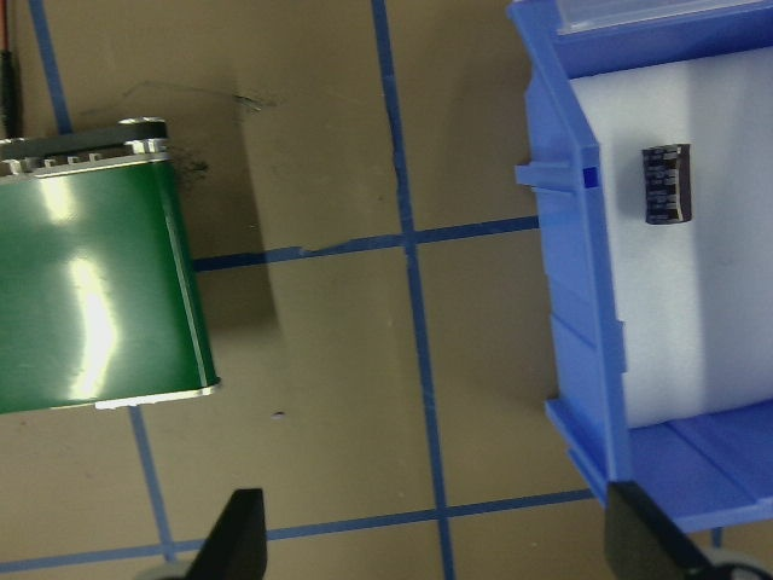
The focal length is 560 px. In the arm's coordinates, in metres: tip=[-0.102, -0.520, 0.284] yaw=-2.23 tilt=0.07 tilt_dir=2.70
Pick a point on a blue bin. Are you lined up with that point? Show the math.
Blue bin: pixel (704, 465)
Going straight down, the gripper lands at: (399, 306)
Error right in the picture ~ 0.210 m
Error up in the picture ~ -0.105 m
Picture right, in the arm's axes = (cos(yaw), sin(yaw)) = (cos(-2.23), sin(-2.23)) = (-0.612, -0.790)
Picture up, in the arm's axes = (-sin(yaw), cos(yaw)) = (0.790, -0.612)
Move = error right * picture right + error up * picture up = 0.210 * (-0.612, -0.790) + (-0.105) * (0.790, -0.612) = (-0.211, -0.102) m
New position = tip + move = (-0.102, -0.520) + (-0.211, -0.102) = (-0.313, -0.622) m
Distance to move = sqrt((-0.211)**2 + (-0.102)**2) = 0.234 m
Lined up (within 0.02 m)? 0.234 >= 0.02, so no
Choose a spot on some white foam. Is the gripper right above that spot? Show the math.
White foam: pixel (693, 283)
Going straight down, the gripper lands at: (399, 306)
Error right in the picture ~ 0.227 m
Error up in the picture ~ 0.016 m
Picture right, in the arm's axes = (cos(yaw), sin(yaw)) = (cos(-2.23), sin(-2.23)) = (-0.612, -0.790)
Picture up, in the arm's axes = (-sin(yaw), cos(yaw)) = (0.790, -0.612)
Move = error right * picture right + error up * picture up = 0.227 * (-0.612, -0.790) + 0.016 * (0.790, -0.612) = (-0.126, -0.189) m
New position = tip + move = (-0.102, -0.520) + (-0.126, -0.189) = (-0.228, -0.709) m
Distance to move = sqrt((-0.126)**2 + (-0.189)**2) = 0.227 m
Lined up (within 0.02 m)? 0.227 >= 0.02, so no
